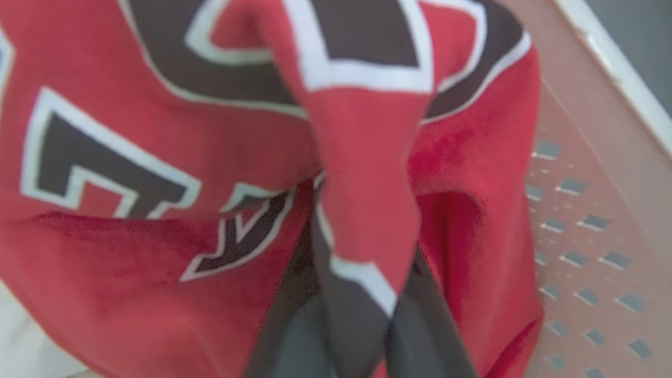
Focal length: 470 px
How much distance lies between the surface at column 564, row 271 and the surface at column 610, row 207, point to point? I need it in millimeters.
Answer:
31 mm.
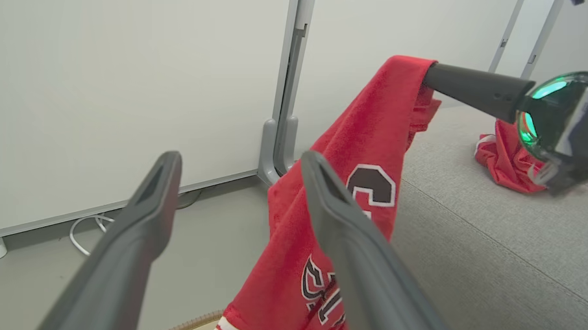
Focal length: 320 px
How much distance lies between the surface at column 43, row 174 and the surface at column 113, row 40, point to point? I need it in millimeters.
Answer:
316 mm.
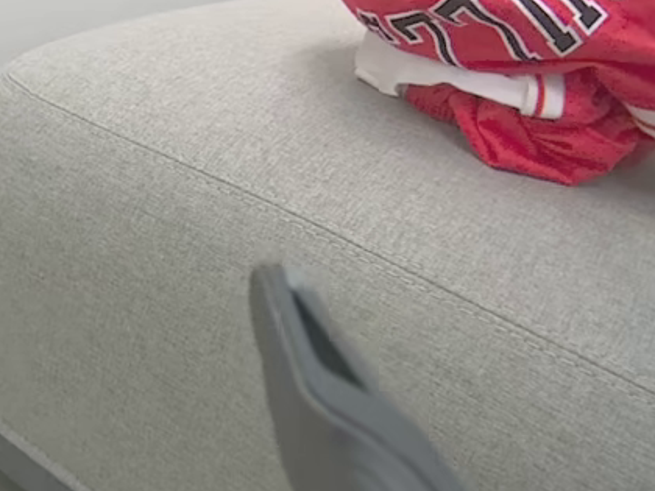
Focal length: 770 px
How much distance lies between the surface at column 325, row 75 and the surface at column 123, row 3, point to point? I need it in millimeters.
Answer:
617 mm.
